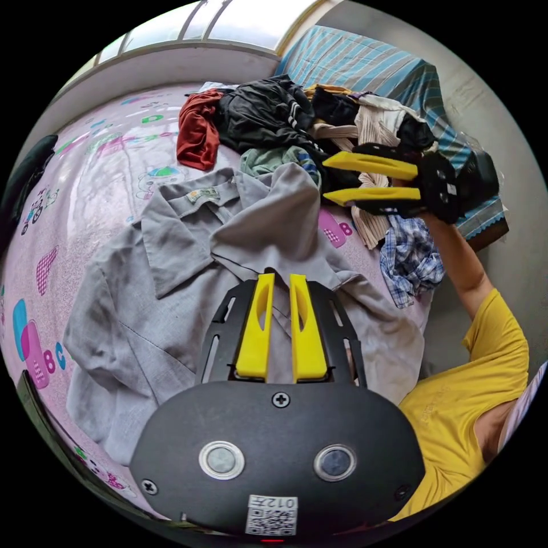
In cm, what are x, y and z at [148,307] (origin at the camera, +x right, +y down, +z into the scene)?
(-19.4, 4.6, 19.9)

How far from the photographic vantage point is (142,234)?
23.4 centimetres

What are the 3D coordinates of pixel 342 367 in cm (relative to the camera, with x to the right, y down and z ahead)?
(3.0, 4.0, 6.2)

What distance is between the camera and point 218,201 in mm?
322

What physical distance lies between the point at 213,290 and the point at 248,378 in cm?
21.8

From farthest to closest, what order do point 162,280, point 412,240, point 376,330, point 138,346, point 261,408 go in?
point 412,240
point 376,330
point 162,280
point 138,346
point 261,408

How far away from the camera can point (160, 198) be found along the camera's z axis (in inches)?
9.13

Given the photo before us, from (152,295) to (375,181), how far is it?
0.753 meters

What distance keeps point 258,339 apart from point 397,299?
0.540 m

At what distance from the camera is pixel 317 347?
7.1 centimetres

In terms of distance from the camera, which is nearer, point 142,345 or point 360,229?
point 142,345

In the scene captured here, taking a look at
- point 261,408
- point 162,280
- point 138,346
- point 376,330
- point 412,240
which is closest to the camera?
point 261,408

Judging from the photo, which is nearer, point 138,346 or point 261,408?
point 261,408

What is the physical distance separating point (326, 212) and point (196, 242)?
38.5cm

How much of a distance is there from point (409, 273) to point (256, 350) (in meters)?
0.676

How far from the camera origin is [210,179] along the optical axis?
0.328m

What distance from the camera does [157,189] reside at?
0.775 feet

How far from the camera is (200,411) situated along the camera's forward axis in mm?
41

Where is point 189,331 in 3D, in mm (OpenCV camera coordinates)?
(-122, 77, 203)

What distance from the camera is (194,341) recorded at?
0.680 feet

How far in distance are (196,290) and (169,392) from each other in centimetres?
15.9

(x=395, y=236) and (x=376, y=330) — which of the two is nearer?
(x=376, y=330)

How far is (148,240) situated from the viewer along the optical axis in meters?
0.222
